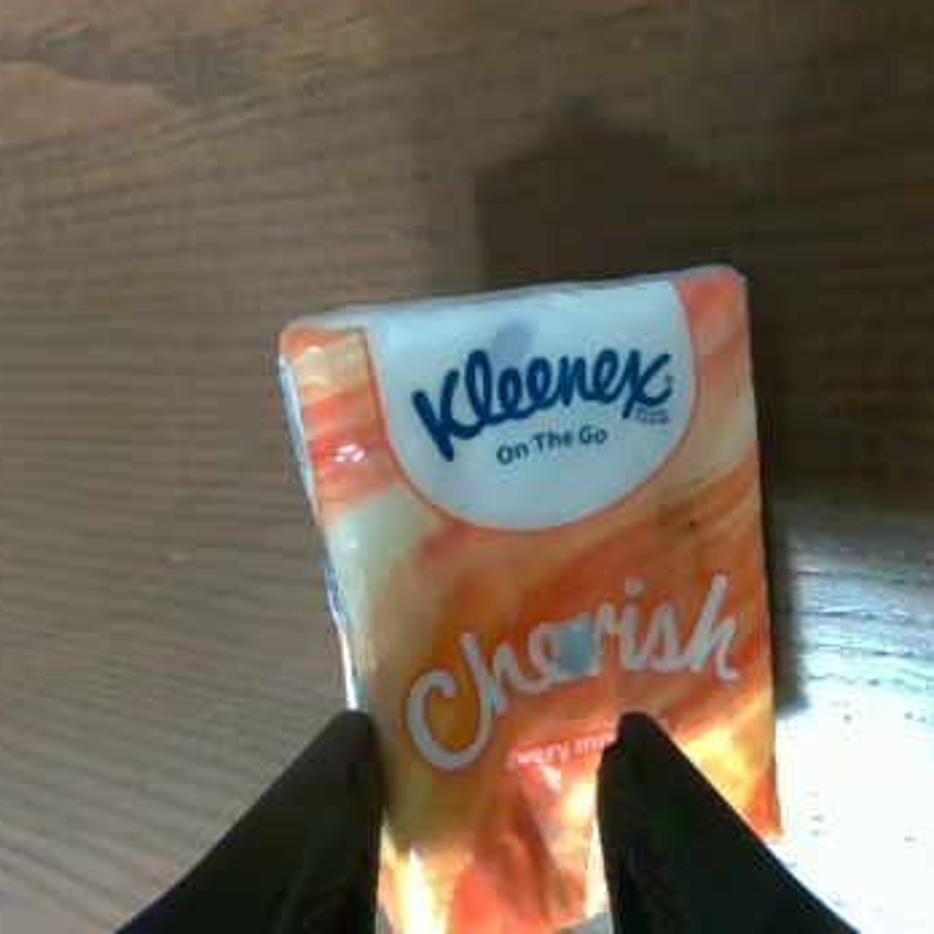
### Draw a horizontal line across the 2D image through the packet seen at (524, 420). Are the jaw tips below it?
yes

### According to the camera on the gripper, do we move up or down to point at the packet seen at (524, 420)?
up

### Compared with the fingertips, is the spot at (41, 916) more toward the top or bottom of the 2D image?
bottom

